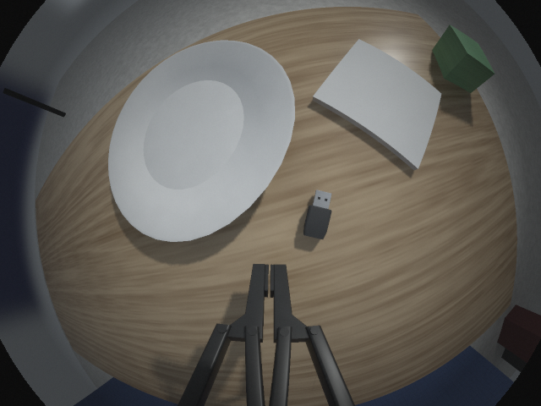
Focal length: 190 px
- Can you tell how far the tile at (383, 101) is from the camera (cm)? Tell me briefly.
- 12.9 centimeters, roughly.
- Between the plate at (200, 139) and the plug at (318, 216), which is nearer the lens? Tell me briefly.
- Looks like the plug.
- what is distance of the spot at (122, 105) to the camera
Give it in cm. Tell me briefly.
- 18.4 centimeters.
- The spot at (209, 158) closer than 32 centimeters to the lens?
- yes
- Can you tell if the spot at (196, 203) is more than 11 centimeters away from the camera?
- yes
